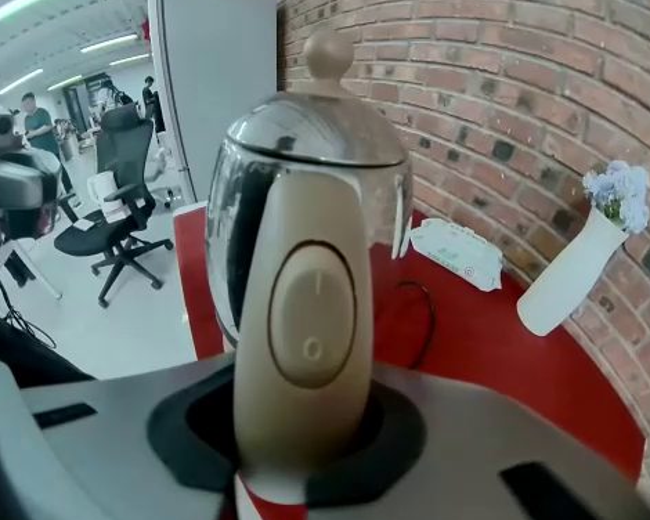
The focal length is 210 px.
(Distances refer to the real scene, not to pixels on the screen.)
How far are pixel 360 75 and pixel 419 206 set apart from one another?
1.507ft

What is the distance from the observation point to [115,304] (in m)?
0.90

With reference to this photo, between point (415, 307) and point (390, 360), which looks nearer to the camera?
point (390, 360)

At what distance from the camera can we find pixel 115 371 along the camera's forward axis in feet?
2.19

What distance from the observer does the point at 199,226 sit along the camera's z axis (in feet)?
1.35

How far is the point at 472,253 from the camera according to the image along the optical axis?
0.38 meters

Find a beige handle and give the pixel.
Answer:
[309,313]

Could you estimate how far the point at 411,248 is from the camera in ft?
1.47

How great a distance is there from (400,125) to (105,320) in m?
1.72

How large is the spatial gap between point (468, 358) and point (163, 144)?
4290 millimetres

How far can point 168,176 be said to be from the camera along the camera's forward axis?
204.0cm

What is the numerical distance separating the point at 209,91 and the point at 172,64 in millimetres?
204

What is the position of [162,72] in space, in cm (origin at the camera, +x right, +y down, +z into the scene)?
(-61.6, -75.4, 48.2)

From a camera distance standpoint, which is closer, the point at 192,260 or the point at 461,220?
the point at 192,260

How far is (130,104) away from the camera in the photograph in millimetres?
761

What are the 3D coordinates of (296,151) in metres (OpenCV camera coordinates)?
(-0.010, -0.042, 0.075)

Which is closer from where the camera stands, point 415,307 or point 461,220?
point 415,307

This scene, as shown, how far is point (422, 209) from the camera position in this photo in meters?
0.58
